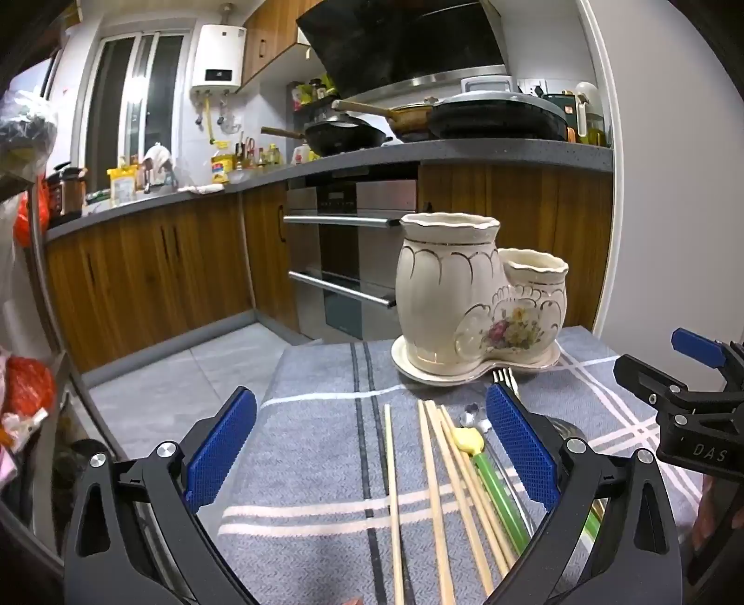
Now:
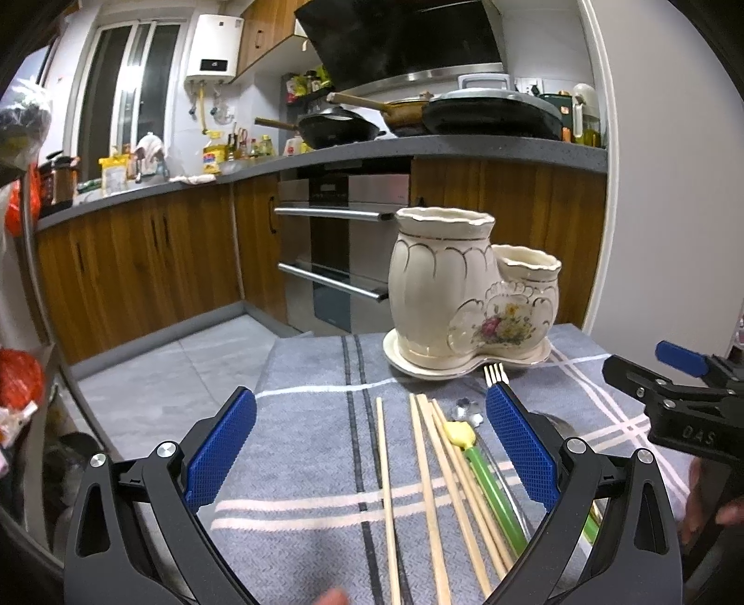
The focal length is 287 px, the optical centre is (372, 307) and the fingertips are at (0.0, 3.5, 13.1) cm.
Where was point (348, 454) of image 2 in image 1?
[355, 461]
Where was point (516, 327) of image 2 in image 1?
[525, 331]
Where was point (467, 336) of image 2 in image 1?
[474, 342]
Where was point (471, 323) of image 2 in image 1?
[478, 328]
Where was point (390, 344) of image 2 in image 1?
[399, 351]
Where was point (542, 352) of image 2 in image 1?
[552, 355]
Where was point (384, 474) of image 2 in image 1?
[391, 481]
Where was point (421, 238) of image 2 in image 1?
[427, 244]
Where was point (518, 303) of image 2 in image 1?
[525, 307]
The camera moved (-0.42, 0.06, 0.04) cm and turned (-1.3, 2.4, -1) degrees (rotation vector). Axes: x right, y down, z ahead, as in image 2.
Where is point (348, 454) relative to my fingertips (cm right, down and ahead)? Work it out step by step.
In image 1: (355, 461)
Lens distortion: too large to triangulate
Depth ≈ 18.5 cm
Right of the camera ≈ -1.7 cm
Down from the camera ≈ 10.4 cm
From the fingertips = (right, down, depth) - fingertips = (-1.7, 10.4, 18.5) - (0.0, 3.5, 13.1) = (-1.7, 6.9, 5.4) cm
Would closing now pinch that exact spot? no
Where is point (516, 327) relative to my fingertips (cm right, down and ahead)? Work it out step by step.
In image 1: (525, 331)
Lens distortion: too large to triangulate
Depth ≈ 23.5 cm
Right of the camera ≈ 13.0 cm
Down from the camera ≈ 1.8 cm
From the fingertips = (right, down, depth) - fingertips = (13.0, 1.8, 23.5) - (0.0, 3.5, 13.1) = (13.0, -1.7, 10.4) cm
Would closing now pinch that exact spot? no
